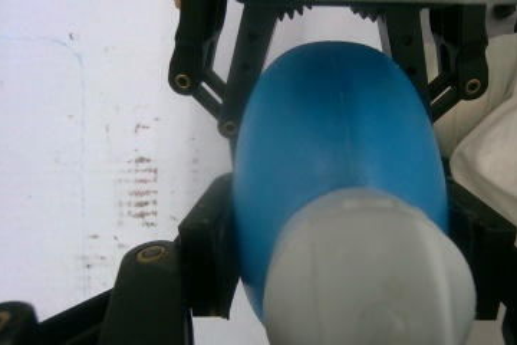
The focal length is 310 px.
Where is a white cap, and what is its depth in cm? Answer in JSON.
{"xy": [369, 282], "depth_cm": 4.9}
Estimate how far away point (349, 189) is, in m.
0.061
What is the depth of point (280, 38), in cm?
31.0
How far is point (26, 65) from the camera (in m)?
0.314
